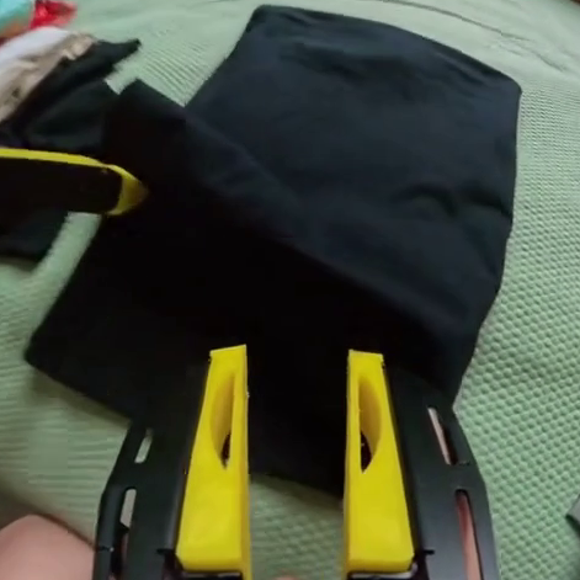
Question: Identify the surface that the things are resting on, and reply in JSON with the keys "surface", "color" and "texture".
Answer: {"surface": "cloth cover", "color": "pale green", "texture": "bumpy woven pattern"}

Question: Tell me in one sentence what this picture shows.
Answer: Black fabric is being handled by yellow and black grippers on top of a light green textured cover.

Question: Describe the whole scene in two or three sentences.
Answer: A piece of black fabric, partly folded over, lies on a pale green textured cloth. The yellow and black jaws of a gripper reach in from the bottom edge, and another yellow and black tip touches the fabric from the left. More items, including dark, white and beige fabric and something red, are bunched up in the top left corner.

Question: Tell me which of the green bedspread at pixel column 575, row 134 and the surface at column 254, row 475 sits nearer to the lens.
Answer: The surface at column 254, row 475

